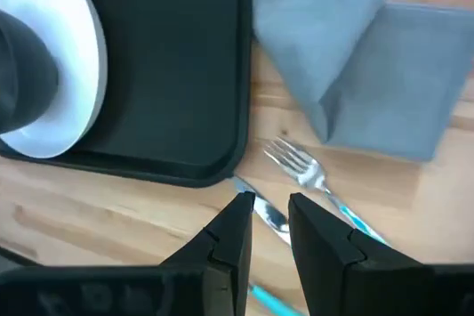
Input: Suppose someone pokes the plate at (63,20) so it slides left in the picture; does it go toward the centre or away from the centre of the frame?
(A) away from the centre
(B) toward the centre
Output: A
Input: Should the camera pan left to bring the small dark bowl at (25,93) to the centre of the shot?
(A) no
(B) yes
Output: B
